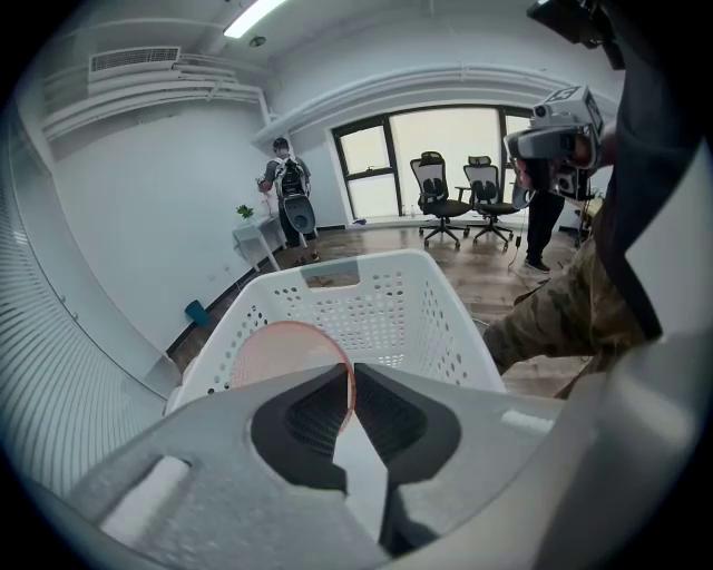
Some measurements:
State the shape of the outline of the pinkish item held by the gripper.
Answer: Its outline is rounded.
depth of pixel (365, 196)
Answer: Around 2.98m
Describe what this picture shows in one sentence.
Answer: A gripper holds a thin, translucent pinkish item with a round outline in front of a white perforated plastic basket, with people and office chairs in the room behind.
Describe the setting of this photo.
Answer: It is an indoor room with white walls, a wood-look floor and a wide window.
